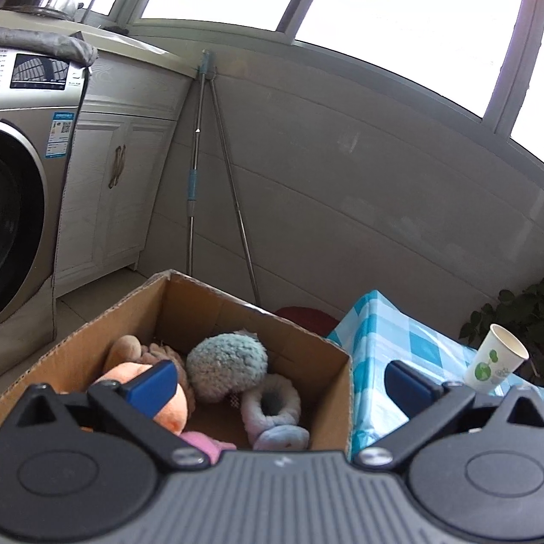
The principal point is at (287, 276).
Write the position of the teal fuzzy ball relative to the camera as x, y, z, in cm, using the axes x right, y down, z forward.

(-4.8, 6.8, 26.9)

